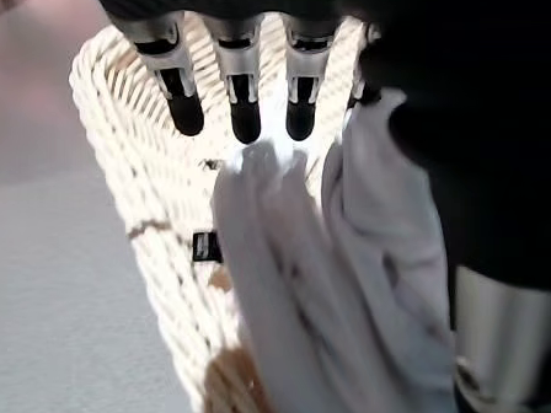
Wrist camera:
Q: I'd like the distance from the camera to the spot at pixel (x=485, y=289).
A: 6.8 centimeters
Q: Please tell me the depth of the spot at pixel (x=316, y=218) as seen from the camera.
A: 16.2 centimeters
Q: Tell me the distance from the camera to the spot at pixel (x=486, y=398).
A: 8.2 centimeters
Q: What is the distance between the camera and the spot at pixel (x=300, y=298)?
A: 14.9 centimeters
